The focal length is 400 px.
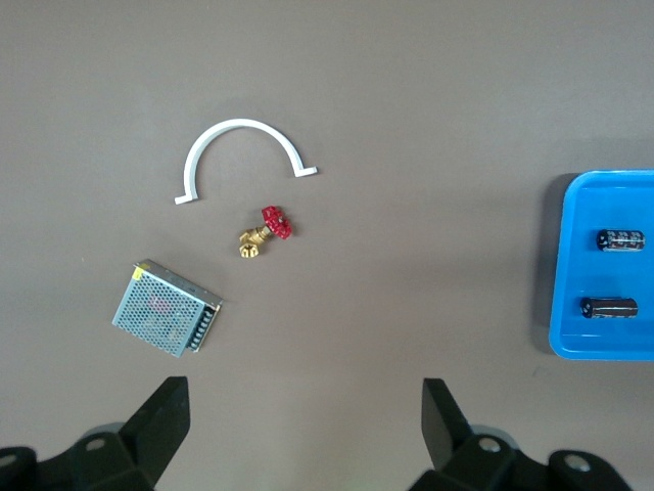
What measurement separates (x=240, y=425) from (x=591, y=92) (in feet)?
2.31

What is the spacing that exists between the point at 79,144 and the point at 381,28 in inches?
17.63

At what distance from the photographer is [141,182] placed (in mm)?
565

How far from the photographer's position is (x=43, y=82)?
542 mm

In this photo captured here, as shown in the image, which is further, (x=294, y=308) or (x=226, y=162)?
(x=294, y=308)

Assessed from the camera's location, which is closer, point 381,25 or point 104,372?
point 381,25

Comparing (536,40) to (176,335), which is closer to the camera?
(536,40)

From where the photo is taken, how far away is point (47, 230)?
0.58 m

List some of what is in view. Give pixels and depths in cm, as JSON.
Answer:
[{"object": "tray", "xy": [582, 339], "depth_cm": 57.5}, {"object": "capacitors", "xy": [620, 240], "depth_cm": 52.2}]

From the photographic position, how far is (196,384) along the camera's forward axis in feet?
2.06

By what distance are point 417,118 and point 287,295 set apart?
0.31 meters

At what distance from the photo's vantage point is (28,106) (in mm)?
550

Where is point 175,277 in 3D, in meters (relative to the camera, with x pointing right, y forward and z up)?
(-0.228, 0.581, -0.041)

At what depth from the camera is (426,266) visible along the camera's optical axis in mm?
572

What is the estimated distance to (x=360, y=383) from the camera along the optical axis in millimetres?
614

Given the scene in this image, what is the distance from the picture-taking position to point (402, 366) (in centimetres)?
60.5

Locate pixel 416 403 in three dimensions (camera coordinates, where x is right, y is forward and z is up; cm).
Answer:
(13.4, 61.6, -24.0)

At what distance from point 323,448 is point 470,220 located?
42.7 cm
